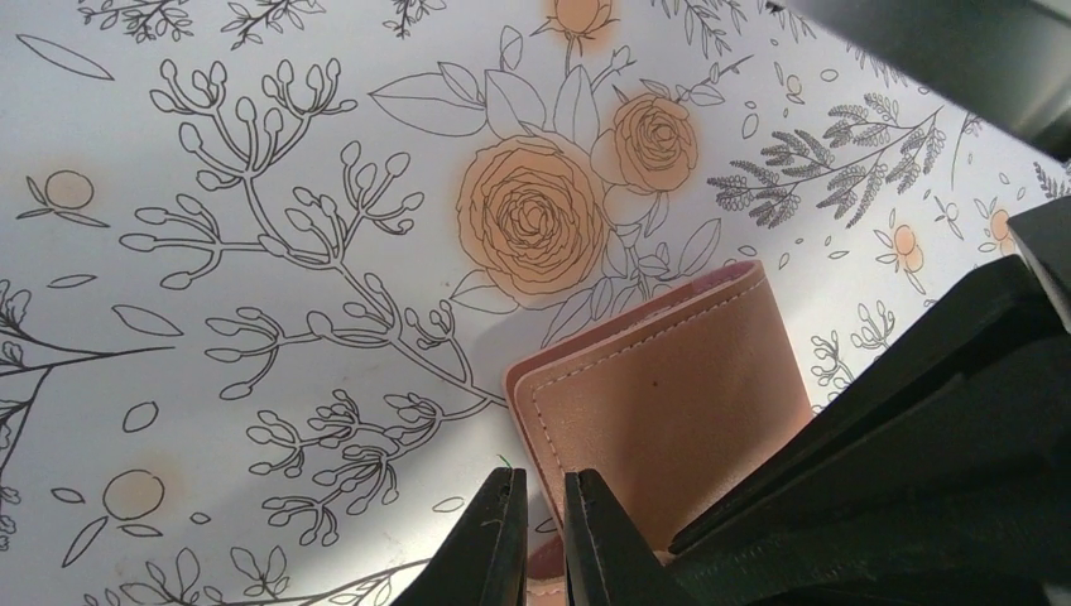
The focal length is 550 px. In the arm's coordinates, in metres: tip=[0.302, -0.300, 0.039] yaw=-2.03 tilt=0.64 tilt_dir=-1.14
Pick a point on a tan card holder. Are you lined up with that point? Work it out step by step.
Tan card holder: at (659, 400)
Going straight down, the gripper lands at: (490, 460)
Gap right in the picture ≈ 0.032 m
Gap up in the picture ≈ 0.014 m
Picture right, in the arm's axes = (cos(yaw), sin(yaw)) = (cos(-2.03), sin(-2.03)) = (-0.443, -0.896)
Picture up, in the arm's axes = (-sin(yaw), cos(yaw)) = (0.896, -0.443)
Move = gap right × picture right + gap up × picture up = 0.032 × (-0.443, -0.896) + 0.014 × (0.896, -0.443) = (-0.002, -0.035) m
New position = tip + move = (0.302, -0.300) + (-0.002, -0.035) = (0.300, -0.335) m
Distance to move = √((-0.002)² + (-0.035)²) = 0.035 m
Lined up (within 0.02 m)? 0.035 ≥ 0.02, so no
